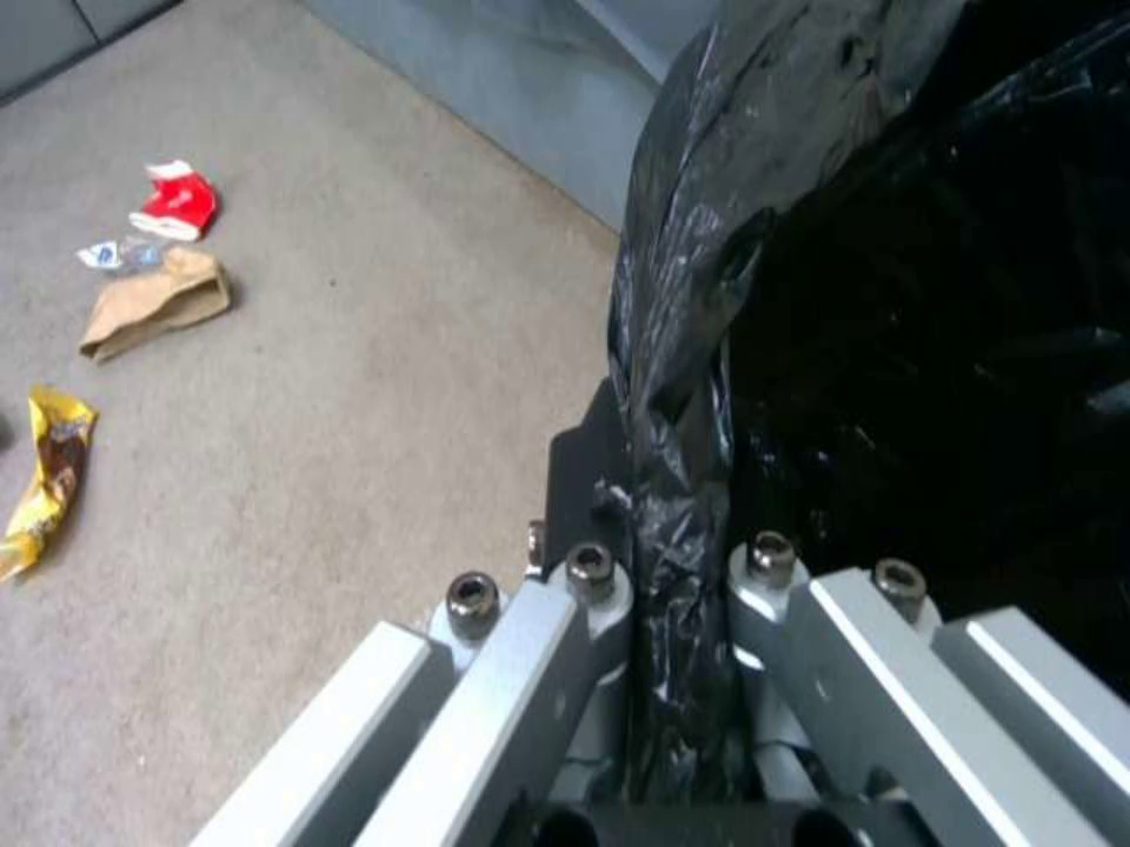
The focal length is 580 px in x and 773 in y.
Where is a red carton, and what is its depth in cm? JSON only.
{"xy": [175, 204], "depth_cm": 86.0}
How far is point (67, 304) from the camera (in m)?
0.83
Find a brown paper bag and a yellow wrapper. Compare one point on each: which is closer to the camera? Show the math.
Brown paper bag: at (154, 305), depth ≈ 72.2 cm
Yellow wrapper: at (45, 477), depth ≈ 63.4 cm
Depths: 63.4 < 72.2
Closer to the camera: yellow wrapper
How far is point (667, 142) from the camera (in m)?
0.13
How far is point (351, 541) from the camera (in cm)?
54.7
